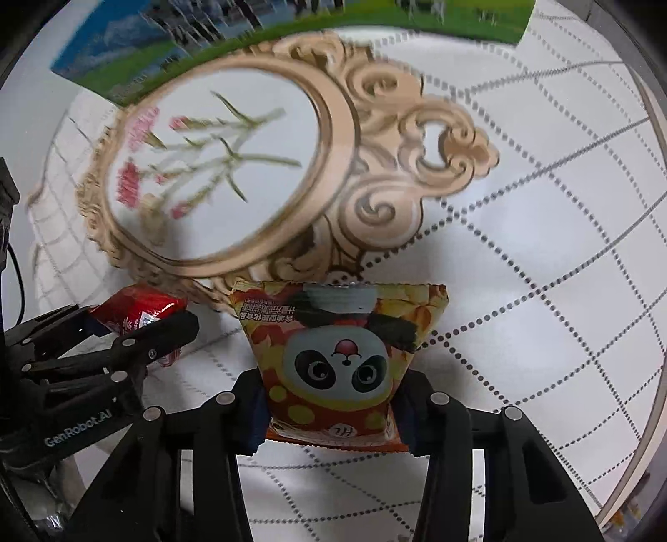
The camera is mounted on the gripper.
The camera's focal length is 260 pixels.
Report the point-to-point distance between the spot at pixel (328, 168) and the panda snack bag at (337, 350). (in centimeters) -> 8.7 centimeters
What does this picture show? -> Black gripper fingers are around a small, colourful snack packet with a cartoon panda on it, above a white patterned surface.
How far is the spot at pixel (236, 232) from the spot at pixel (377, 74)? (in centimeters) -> 11.8 centimeters
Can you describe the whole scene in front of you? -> My black gripper fingers are on either side of a red and yellow packet with a panda face, over a white surface with dotted crisscross lines and an ornate tan frame design around pink flowers. To the left, another black gripper is by a shiny red wrapper. At the top there is part of a colourful item with blue and green printing.
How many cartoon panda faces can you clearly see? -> Just one.
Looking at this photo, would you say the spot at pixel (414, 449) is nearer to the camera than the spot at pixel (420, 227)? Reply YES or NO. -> YES
